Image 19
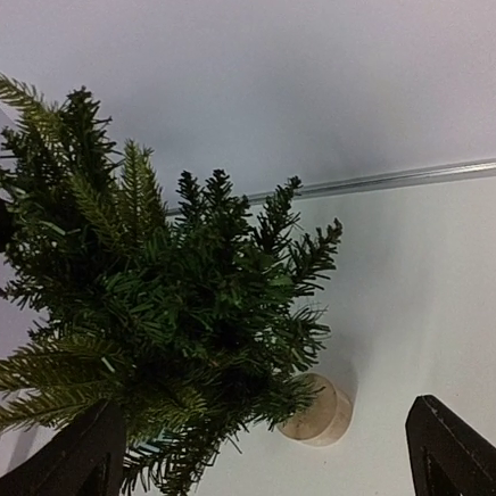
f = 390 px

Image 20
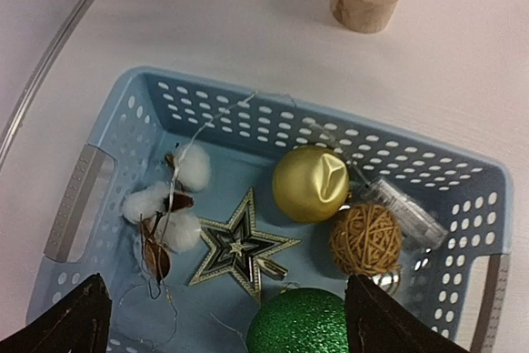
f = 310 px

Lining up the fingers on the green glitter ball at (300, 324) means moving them 4.2 cm right and 8.1 cm down.
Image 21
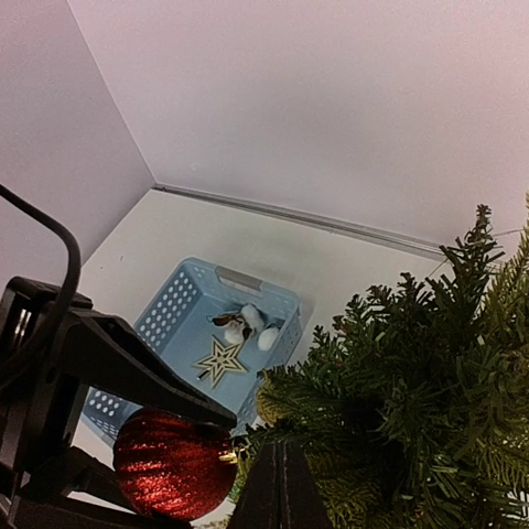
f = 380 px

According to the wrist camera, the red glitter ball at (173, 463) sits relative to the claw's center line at 4.3 cm down.
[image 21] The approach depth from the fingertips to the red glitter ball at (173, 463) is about 2.5 cm.
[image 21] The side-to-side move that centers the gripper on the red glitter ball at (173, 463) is 4.4 cm left.
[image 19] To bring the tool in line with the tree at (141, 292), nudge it left.
